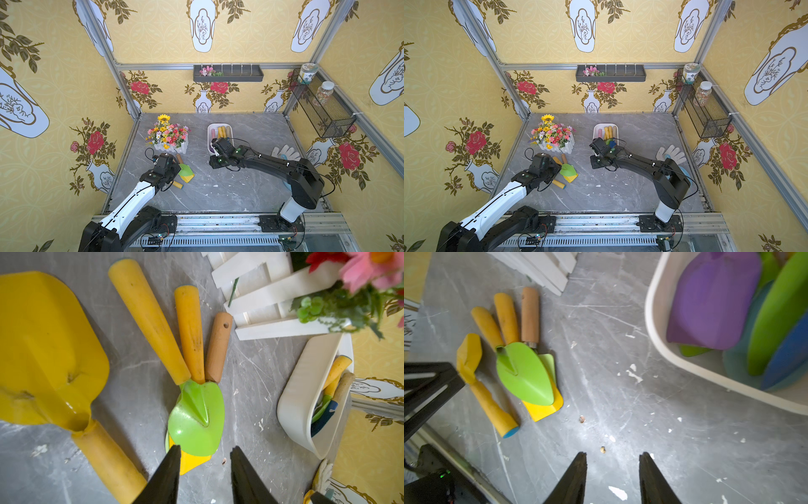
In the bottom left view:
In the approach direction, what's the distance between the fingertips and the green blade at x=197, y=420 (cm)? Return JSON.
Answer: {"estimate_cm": 4.7}
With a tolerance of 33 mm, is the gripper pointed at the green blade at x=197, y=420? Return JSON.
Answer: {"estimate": true}
